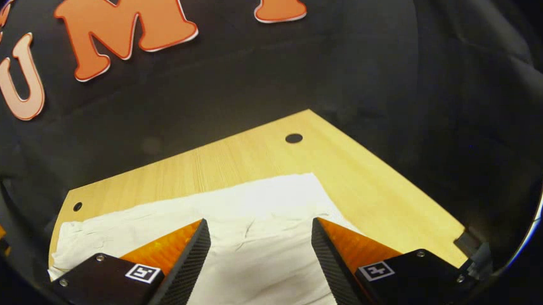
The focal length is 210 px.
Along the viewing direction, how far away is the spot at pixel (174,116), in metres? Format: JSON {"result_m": 0.534}
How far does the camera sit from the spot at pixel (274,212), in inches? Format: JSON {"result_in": 15.6}
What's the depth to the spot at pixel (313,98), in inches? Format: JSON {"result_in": 27.9}
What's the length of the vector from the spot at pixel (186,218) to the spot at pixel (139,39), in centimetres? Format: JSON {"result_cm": 49.5}
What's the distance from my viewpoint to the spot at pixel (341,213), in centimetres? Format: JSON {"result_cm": 37.6}
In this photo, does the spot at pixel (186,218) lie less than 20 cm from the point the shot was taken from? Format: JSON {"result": false}
